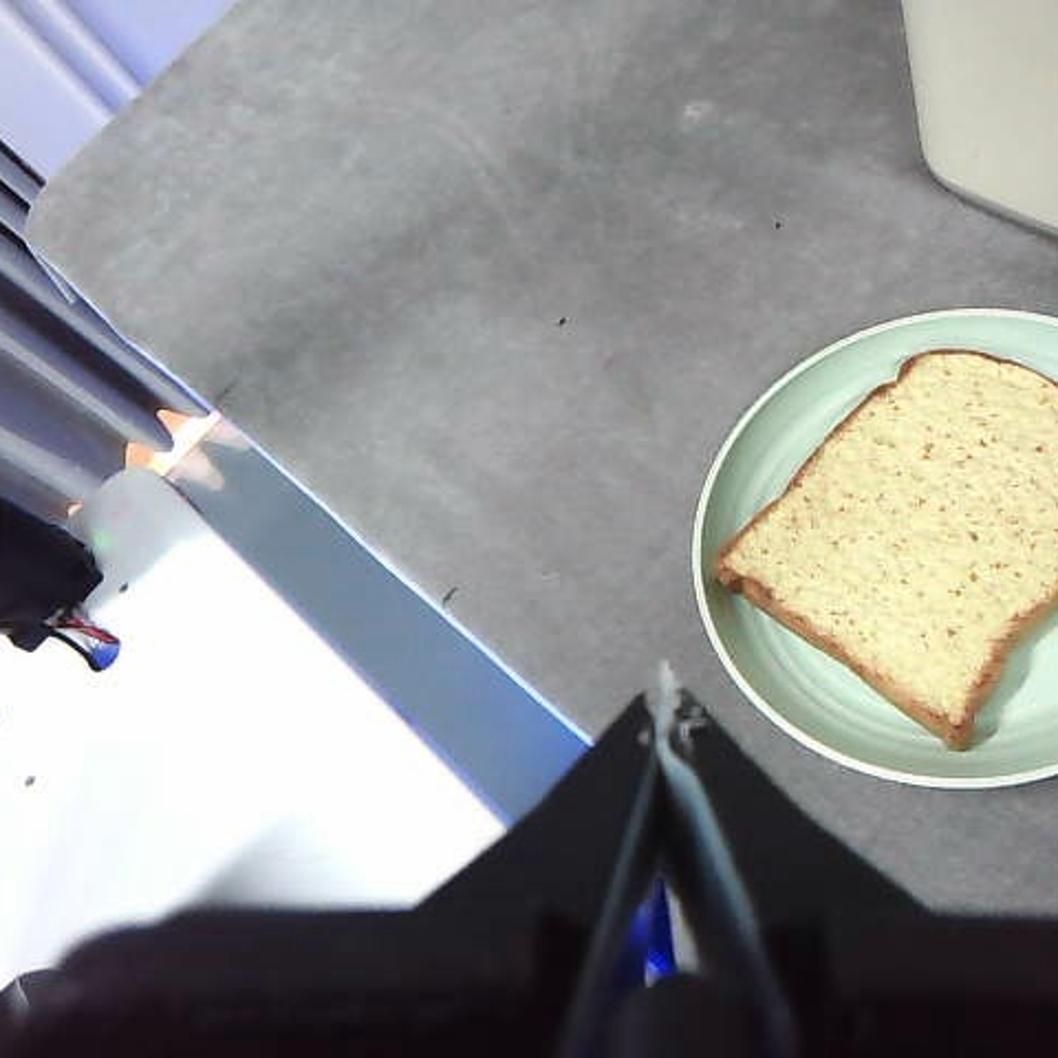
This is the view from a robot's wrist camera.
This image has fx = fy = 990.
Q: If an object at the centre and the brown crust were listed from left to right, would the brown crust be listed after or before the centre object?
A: after
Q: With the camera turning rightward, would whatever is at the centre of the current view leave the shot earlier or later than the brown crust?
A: earlier
